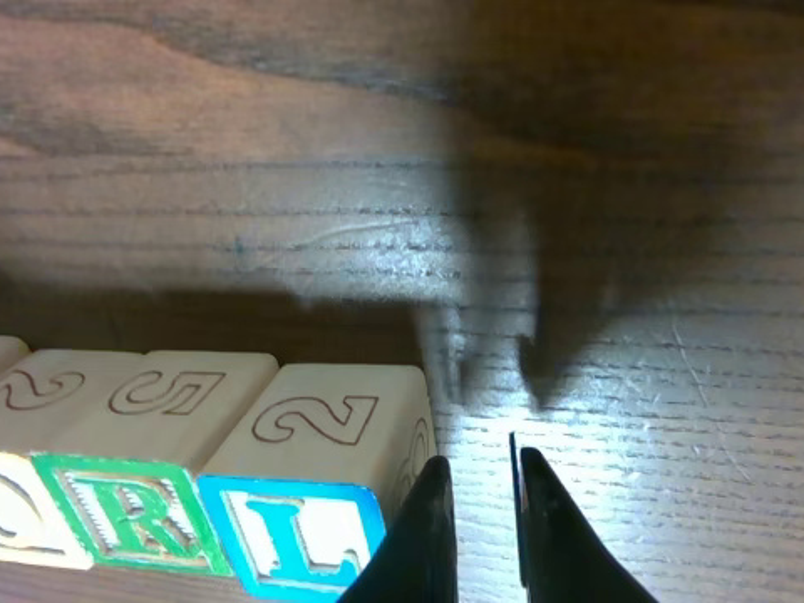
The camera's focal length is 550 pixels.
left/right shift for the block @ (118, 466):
5.5 centimeters left
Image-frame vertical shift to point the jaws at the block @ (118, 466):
up
